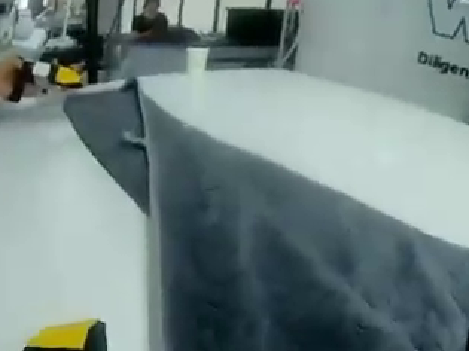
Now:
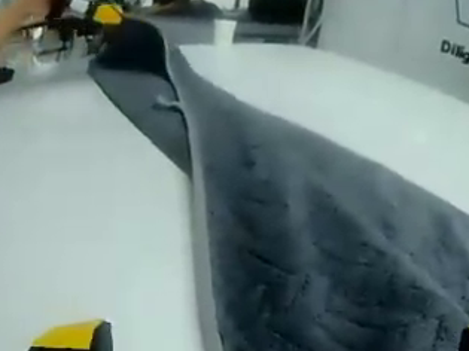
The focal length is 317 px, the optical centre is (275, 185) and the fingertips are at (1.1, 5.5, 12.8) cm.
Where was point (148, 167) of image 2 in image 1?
[112, 207]
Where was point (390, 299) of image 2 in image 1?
[334, 339]
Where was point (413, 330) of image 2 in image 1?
out of view
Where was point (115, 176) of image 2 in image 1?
[80, 217]
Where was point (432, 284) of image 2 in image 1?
[380, 321]
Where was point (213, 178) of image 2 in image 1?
[169, 220]
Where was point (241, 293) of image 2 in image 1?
[189, 334]
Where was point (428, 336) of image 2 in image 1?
out of view
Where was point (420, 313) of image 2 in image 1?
out of view
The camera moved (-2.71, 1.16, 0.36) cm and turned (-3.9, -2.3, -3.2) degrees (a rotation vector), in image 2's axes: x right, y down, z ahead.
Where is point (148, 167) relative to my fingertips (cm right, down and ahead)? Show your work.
Same point in image 1: (112, 207)
Lens distortion: too large to triangulate
Depth by eye ≈ 25.7 cm
Right of the camera ≈ -10.9 cm
Down from the camera ≈ -1.6 cm
From the fingertips = (right, down, depth) − fingertips = (-10.9, -1.6, 25.7) − (1.1, 5.5, 12.8) = (-12.0, -7.1, 12.9) cm
Between the fingers? no
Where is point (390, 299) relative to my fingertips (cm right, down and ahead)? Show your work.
Same point in image 1: (334, 339)
Lens distortion: too large to triangulate
Depth by eye ≈ 15.6 cm
Right of the camera ≈ 6.3 cm
Down from the camera ≈ 6.2 cm
From the fingertips = (right, down, depth) − fingertips = (6.3, 6.2, 15.6) − (1.1, 5.5, 12.8) = (5.2, 0.7, 2.8) cm
Between the fingers? no
